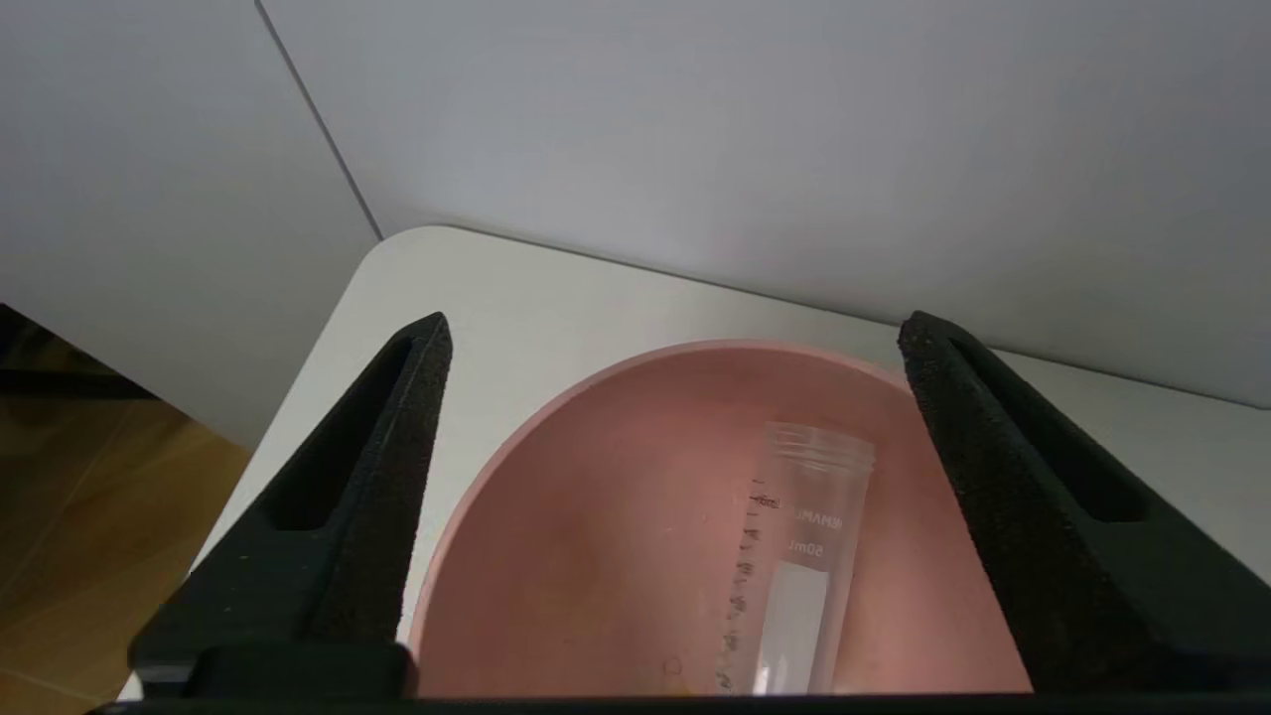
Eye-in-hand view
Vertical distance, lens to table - 22.7 centimetres
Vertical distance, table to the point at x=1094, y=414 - 0.0 centimetres
